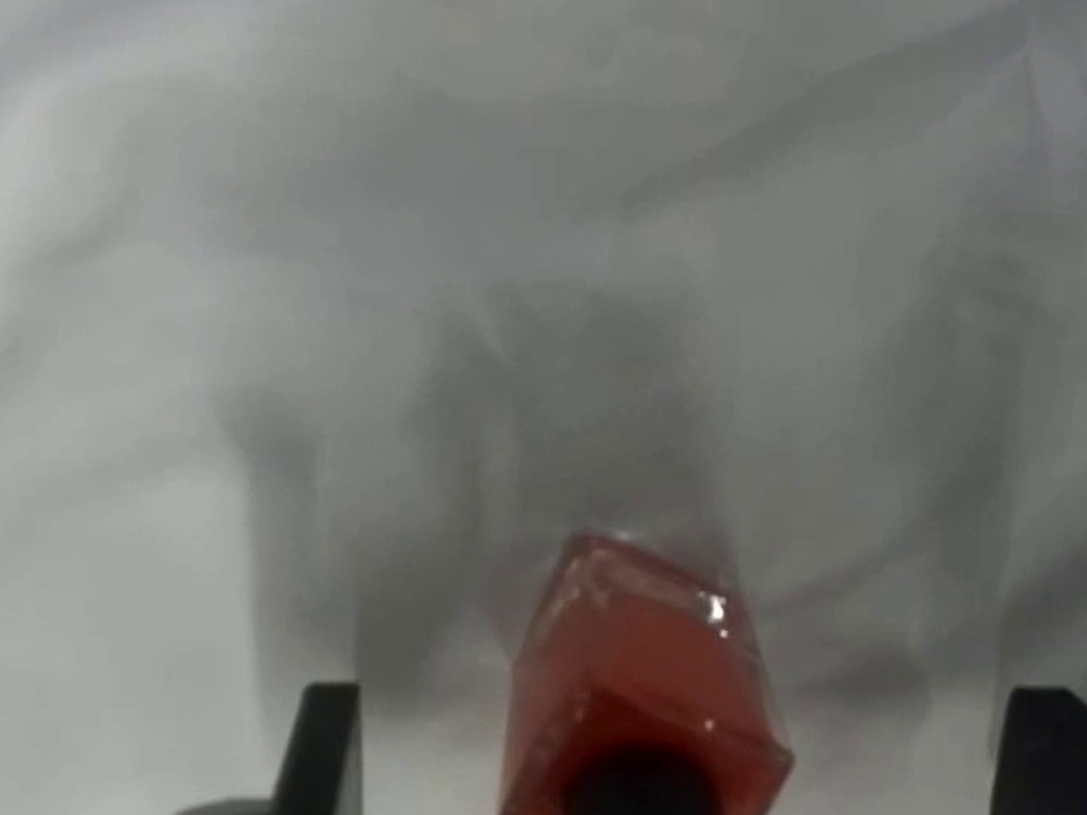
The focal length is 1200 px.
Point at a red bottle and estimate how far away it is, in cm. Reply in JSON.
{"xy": [637, 676], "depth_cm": 13.3}
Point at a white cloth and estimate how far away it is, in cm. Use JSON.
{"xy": [5, 304], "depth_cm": 16.2}
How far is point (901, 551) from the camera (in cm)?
16.6
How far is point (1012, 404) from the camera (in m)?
0.16
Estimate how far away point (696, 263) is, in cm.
15.3
